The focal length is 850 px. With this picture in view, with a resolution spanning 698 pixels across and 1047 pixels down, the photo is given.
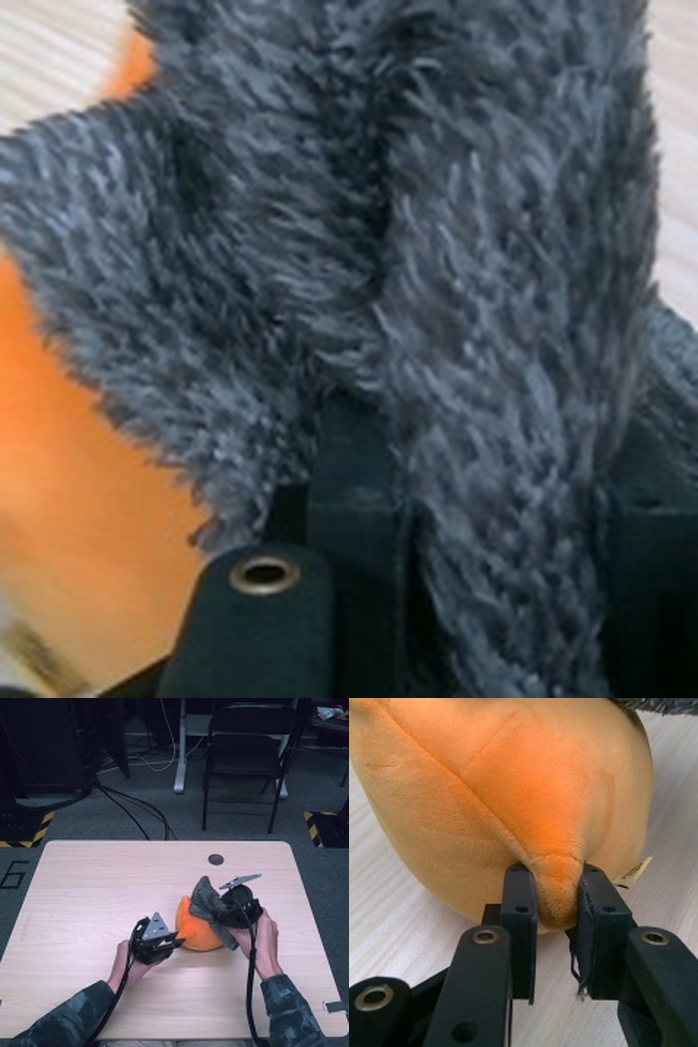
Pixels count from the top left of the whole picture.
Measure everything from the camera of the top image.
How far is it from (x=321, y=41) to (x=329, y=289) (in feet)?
0.077

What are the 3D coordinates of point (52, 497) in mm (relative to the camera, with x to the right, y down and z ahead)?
(-37, 19, 108)

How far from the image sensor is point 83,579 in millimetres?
107

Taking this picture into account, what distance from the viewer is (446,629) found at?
7.6 cm

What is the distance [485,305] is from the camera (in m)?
0.075

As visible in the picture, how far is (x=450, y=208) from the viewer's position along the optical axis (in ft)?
0.251

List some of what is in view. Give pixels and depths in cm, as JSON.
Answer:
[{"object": "grey cloth", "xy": [450, 212], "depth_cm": 7.6}]

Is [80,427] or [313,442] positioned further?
[80,427]

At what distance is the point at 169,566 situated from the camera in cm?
10.8

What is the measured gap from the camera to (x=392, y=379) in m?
0.082

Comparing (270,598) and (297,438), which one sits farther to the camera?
(297,438)

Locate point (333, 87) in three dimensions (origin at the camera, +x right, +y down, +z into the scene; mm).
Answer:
(-1, -24, 81)

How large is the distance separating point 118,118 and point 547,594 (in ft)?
0.206

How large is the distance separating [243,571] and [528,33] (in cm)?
5.3

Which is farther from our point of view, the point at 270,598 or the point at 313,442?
the point at 313,442

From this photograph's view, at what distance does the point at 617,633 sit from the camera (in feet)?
0.240

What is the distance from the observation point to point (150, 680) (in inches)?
2.83
